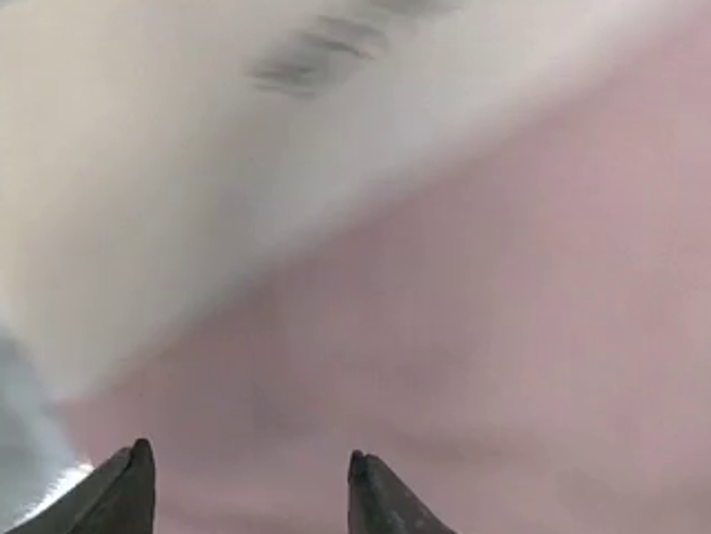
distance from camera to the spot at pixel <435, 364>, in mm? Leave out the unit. 210
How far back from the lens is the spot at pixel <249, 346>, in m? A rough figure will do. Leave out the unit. 0.20
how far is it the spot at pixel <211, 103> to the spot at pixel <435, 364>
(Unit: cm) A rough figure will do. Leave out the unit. 8
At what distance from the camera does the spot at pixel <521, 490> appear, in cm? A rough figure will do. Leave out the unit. 22
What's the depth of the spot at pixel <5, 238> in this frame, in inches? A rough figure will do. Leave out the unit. 7
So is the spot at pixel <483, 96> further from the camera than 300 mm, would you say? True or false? false
